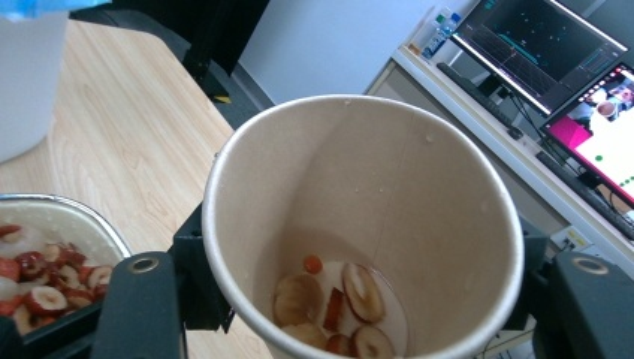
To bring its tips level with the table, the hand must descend 25.7 cm.
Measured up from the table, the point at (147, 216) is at 0.0 cm.
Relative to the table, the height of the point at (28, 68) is 10.8 cm.
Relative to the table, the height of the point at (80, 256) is 11.5 cm.
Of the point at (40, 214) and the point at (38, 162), the point at (38, 162) is lower.
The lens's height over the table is 31.9 cm.
